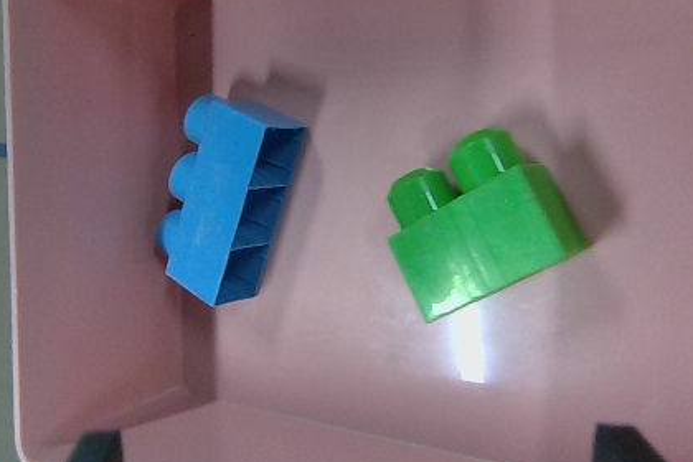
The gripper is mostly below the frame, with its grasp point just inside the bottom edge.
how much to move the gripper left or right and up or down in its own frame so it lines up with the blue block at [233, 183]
Left 1.7 inches, up 1.0 inches
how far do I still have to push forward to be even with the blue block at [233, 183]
8.5 inches
